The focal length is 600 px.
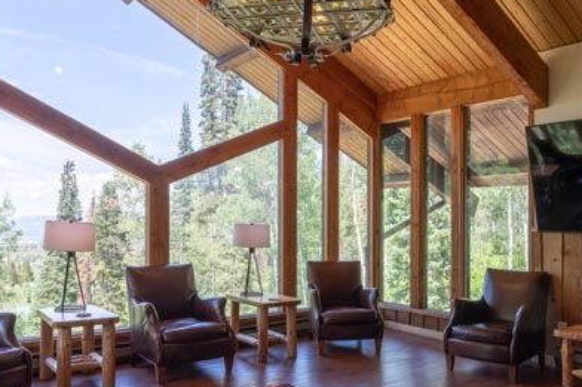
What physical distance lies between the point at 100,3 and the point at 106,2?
6 centimetres

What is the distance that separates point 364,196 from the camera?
7200mm

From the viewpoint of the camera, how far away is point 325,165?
693 cm

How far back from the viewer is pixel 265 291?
648cm

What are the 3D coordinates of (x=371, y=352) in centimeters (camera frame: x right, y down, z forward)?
(81, 158, 574)

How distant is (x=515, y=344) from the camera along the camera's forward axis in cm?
444

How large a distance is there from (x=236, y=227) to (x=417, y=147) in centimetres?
235

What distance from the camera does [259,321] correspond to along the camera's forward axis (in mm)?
5446

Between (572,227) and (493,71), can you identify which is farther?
(493,71)

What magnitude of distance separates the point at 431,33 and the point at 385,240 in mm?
2446

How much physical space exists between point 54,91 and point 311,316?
10.9ft

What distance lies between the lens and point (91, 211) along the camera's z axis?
5.76 metres

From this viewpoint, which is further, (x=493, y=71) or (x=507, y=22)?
(x=493, y=71)

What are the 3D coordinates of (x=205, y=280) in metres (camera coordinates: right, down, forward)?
(-0.85, 0.91, 6.18)

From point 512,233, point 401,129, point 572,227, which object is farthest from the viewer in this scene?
point 401,129

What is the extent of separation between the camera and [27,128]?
5.55 metres

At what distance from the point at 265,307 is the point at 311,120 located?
8.15ft

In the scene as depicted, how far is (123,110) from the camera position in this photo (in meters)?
5.95

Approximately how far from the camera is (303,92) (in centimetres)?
698

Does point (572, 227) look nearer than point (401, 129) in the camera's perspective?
Yes

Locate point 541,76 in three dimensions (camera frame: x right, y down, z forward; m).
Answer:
(2.28, -1.06, 5.33)

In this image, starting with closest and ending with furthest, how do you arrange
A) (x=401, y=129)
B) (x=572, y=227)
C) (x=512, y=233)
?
(x=572, y=227) → (x=512, y=233) → (x=401, y=129)

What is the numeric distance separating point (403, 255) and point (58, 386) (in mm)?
3924
